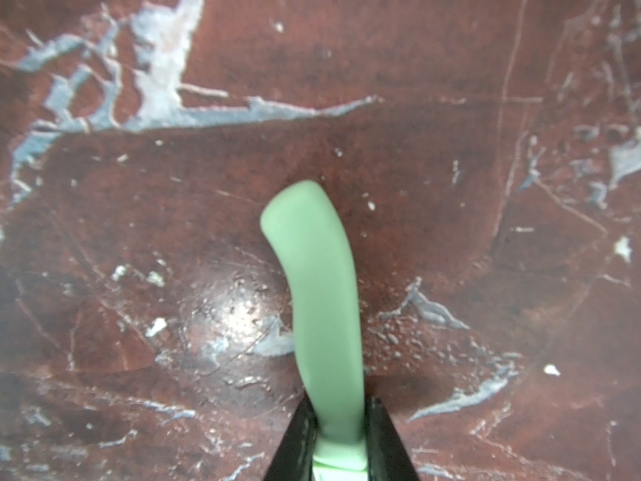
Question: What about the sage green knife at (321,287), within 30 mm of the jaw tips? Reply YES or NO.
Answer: NO

